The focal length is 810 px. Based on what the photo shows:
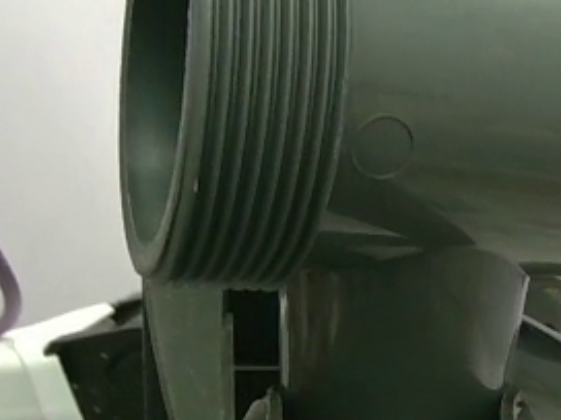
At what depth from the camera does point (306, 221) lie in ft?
0.351

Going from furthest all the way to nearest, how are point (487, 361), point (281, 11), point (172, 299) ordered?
1. point (172, 299)
2. point (487, 361)
3. point (281, 11)

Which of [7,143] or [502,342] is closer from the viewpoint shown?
[502,342]

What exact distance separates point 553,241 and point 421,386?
30 millimetres

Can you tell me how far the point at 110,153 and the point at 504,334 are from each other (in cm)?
55.0

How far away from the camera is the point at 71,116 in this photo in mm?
649

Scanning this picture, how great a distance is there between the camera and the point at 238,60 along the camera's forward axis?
10.0cm

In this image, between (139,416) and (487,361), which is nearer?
(487,361)

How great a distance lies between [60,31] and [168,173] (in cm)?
53.5

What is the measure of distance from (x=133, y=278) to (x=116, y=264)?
1.7cm

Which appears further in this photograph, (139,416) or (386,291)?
(139,416)

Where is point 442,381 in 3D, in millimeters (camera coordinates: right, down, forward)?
(24, 26, 119)

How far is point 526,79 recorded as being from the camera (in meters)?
0.110

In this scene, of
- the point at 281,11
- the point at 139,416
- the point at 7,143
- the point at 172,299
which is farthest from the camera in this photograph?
the point at 7,143

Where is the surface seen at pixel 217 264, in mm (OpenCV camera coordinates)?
(-8, 7, 110)

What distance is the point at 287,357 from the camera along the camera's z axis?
131 millimetres

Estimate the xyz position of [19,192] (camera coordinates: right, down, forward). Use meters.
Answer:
(-0.194, -0.010, 0.667)

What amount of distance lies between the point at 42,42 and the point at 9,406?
1.141 ft

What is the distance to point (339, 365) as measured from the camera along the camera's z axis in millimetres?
121

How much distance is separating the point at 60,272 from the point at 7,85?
0.469 ft

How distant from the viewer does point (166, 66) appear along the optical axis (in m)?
0.141

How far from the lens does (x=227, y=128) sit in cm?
10.0

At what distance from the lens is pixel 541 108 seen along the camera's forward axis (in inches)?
4.34
